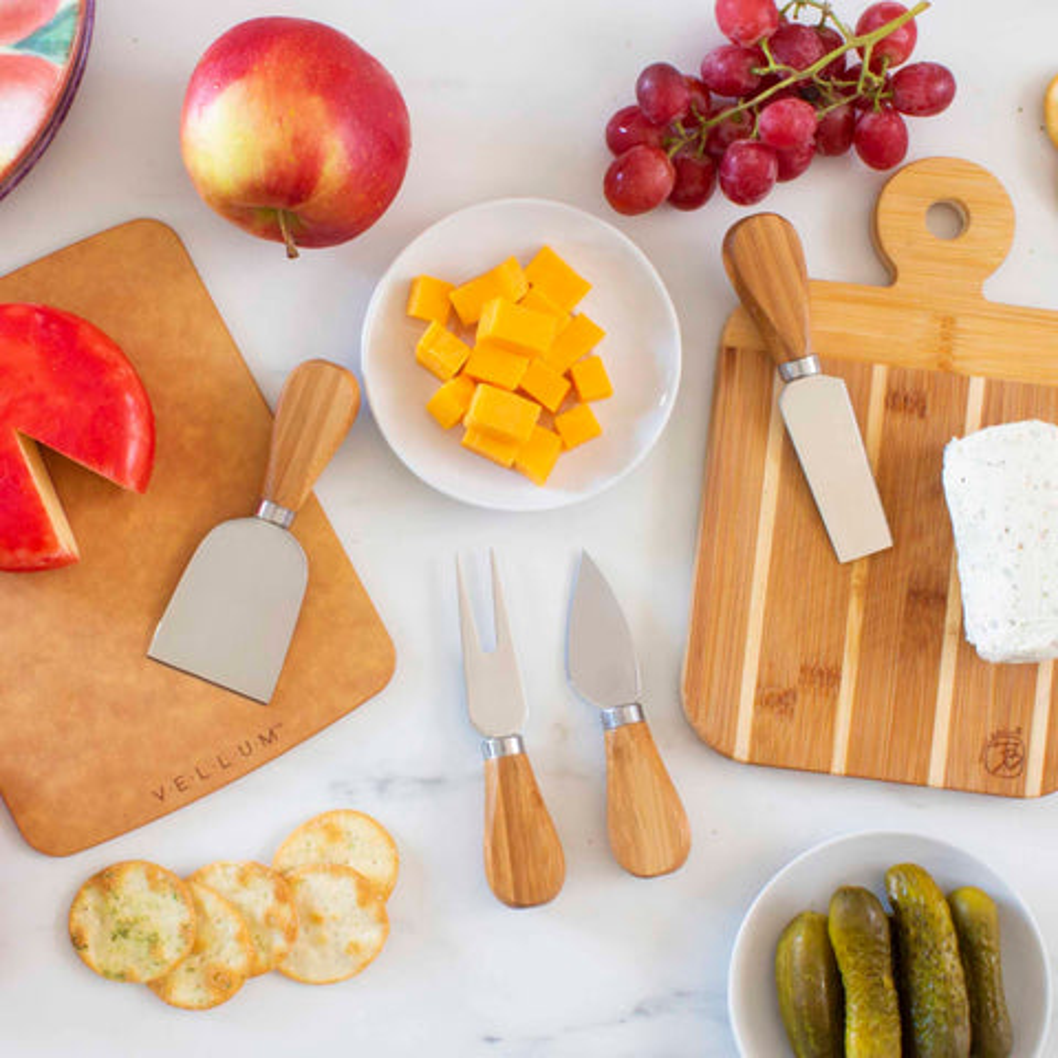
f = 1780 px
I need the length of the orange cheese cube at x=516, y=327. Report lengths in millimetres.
around 27 millimetres

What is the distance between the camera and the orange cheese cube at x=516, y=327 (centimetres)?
I'd estimate 63.1 centimetres.

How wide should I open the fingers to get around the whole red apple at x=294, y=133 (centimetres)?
My estimate is 8.1 centimetres.

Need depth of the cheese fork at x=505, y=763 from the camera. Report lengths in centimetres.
Around 64.8 centimetres.

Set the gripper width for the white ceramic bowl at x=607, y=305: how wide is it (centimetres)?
It measures about 11.7 centimetres.

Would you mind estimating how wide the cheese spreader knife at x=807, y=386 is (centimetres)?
2.1 centimetres wide.

